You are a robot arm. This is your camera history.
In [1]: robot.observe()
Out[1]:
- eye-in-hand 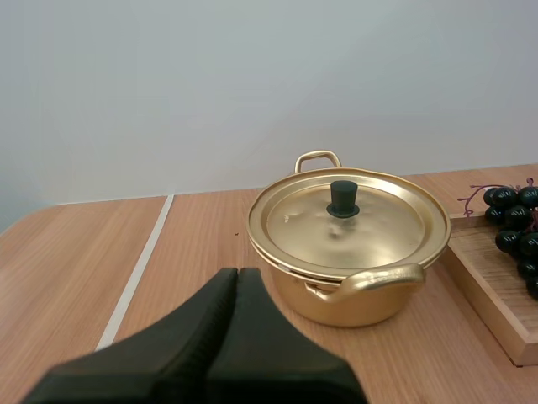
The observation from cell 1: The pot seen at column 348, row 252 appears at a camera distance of 238 mm.
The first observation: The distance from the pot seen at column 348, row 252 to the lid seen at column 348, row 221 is 35 mm.
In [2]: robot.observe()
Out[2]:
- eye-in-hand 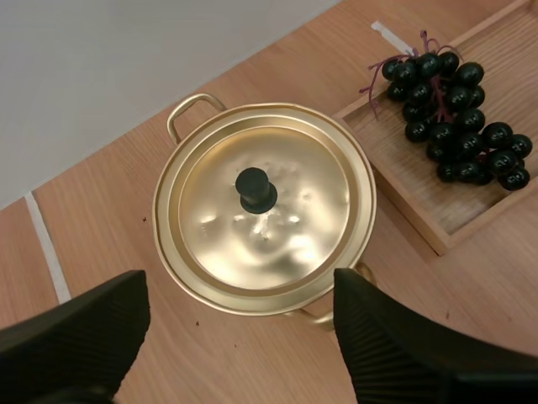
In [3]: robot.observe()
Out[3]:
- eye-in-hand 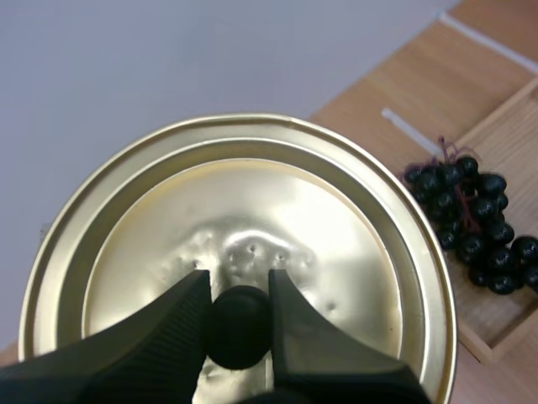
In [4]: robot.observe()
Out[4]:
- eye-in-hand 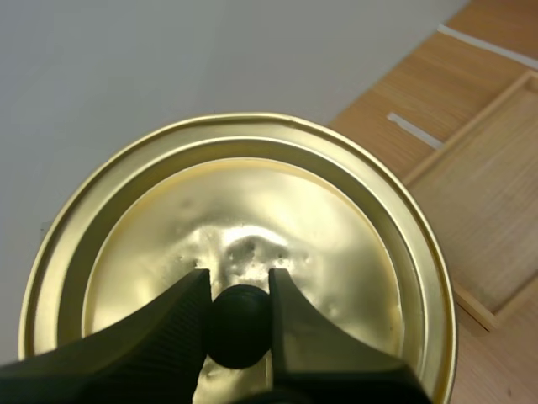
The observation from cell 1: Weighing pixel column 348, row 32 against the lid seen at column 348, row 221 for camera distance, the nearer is the lid seen at column 348, row 221.
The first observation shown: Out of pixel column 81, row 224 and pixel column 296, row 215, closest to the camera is pixel column 296, row 215.
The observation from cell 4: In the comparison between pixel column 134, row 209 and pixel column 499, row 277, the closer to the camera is pixel column 134, row 209.
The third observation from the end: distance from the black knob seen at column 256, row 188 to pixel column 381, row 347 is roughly 153 mm
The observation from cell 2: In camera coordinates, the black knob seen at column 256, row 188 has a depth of 217 mm.
